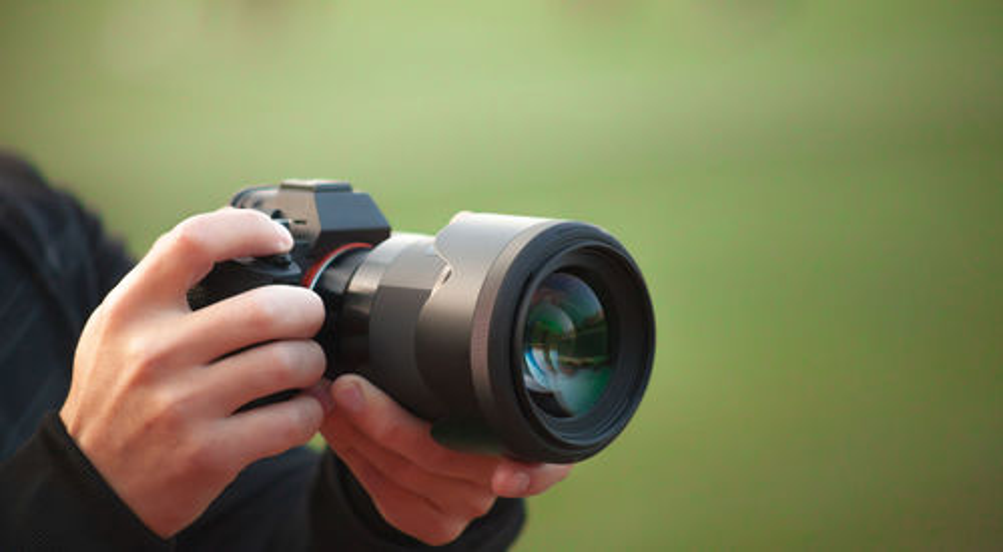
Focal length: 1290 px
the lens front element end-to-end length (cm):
5.9
